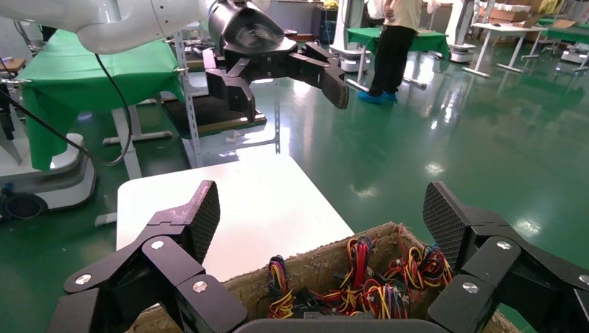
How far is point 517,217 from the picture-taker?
177.6cm

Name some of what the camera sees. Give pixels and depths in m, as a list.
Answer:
- white table (231, 202): 0.911 m

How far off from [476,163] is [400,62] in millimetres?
1261

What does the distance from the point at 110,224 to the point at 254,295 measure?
5.243 ft

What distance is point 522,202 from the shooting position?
1.88 metres

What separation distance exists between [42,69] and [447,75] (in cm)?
401.0

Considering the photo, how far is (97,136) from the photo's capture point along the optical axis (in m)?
2.49

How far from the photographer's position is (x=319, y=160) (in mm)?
2247

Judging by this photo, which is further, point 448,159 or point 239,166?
point 448,159

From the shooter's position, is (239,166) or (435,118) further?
(435,118)

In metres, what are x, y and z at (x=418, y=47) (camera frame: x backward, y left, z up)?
(-3.387, -1.346, 1.295)

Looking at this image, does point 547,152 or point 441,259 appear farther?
point 547,152

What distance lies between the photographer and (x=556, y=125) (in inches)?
110.18

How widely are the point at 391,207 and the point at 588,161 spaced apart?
173.8cm

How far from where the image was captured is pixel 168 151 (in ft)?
7.45

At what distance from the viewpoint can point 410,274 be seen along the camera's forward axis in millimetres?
400

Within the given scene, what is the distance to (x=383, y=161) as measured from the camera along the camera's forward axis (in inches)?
87.73

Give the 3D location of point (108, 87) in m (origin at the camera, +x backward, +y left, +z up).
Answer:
(-1.293, 0.758, 0.322)
